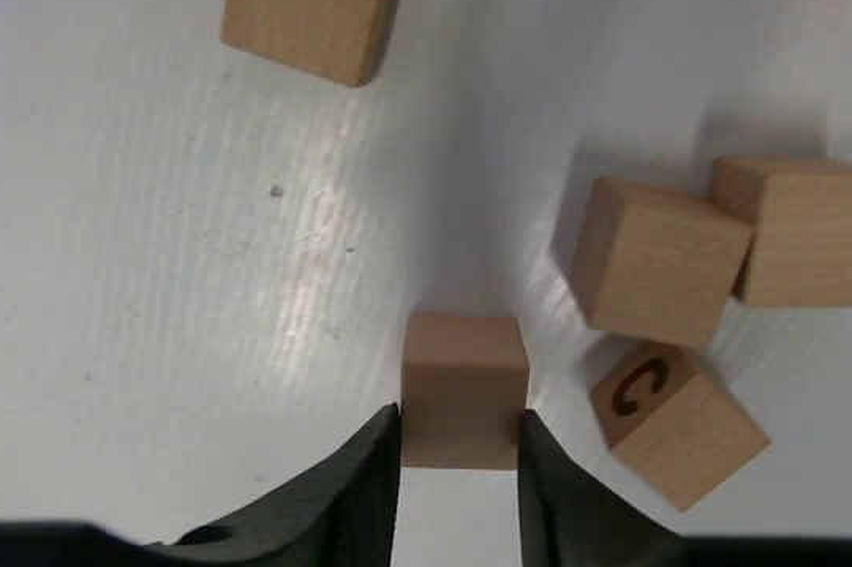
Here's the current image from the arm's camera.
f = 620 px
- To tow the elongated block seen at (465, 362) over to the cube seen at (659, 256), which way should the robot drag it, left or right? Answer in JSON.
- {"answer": "right"}
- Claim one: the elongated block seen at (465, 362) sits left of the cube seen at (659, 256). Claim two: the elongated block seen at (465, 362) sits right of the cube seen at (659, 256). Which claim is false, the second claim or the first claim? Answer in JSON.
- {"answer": "the second claim"}
